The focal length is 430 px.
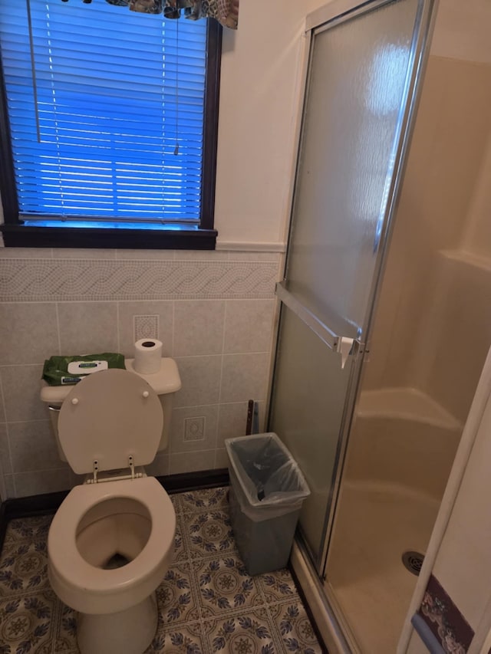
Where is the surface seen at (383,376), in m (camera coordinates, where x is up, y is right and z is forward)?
(-0.24, 0.69, 2.15)

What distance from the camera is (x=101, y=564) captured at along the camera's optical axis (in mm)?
1584

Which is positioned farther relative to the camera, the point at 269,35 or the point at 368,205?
the point at 269,35

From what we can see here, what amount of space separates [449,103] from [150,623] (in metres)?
2.25

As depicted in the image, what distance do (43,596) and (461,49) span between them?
2.62 metres

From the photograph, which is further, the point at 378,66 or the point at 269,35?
the point at 269,35

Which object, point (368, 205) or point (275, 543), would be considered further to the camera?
point (275, 543)

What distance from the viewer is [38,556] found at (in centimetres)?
169

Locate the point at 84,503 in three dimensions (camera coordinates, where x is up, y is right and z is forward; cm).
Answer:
(-59, -54, 145)

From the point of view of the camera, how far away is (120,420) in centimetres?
153

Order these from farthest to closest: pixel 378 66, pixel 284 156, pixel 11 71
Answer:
1. pixel 284 156
2. pixel 11 71
3. pixel 378 66

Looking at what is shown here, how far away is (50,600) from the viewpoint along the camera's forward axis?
1535 mm

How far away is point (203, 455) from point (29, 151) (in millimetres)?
1460

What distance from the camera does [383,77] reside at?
115 cm

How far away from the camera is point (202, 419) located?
1.99m

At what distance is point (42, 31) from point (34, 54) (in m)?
0.08

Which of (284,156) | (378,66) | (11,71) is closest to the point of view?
(378,66)

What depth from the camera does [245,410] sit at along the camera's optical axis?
6.73ft

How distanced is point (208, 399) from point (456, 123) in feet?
5.23

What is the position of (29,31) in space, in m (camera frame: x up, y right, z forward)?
(0.95, -0.69, 1.38)

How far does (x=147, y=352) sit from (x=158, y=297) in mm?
240

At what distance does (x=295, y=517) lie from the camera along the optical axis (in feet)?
5.34

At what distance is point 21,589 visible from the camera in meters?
1.56
